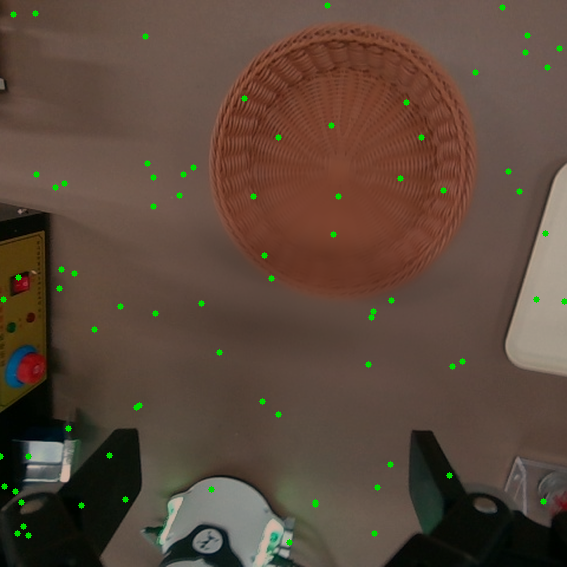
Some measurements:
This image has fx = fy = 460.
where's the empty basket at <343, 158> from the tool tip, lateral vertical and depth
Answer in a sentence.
Travel 5.0 cm right, 14.1 cm up and 40.2 cm forward.
